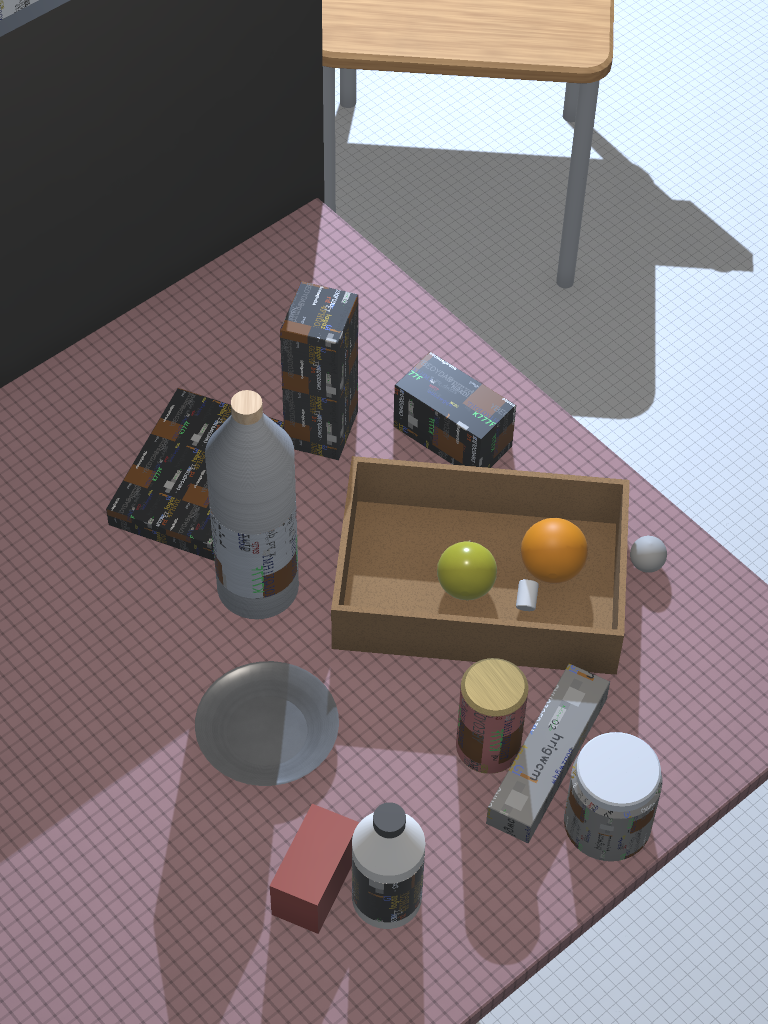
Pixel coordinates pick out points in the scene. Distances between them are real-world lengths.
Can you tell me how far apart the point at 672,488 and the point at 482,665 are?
110.8 centimetres

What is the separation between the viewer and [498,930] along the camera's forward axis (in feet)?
6.614

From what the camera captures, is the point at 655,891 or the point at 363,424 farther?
the point at 655,891

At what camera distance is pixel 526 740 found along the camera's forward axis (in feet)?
6.886

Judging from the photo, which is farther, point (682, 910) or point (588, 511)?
point (682, 910)

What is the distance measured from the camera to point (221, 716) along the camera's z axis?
2.142 metres

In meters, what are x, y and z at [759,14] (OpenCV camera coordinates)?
(0.667, -0.884, 3.716)

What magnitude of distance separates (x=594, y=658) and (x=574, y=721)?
0.085 m

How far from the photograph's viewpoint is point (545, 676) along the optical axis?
218.6 cm

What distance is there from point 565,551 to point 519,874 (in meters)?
0.352

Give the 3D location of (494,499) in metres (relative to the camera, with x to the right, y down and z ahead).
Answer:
(0.121, -0.014, 2.286)

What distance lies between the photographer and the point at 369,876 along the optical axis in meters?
1.935

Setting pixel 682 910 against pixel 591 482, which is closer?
pixel 591 482

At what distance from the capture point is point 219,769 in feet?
6.864

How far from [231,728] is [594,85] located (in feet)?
4.152

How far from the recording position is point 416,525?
2.295 meters

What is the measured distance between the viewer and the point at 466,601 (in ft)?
7.338
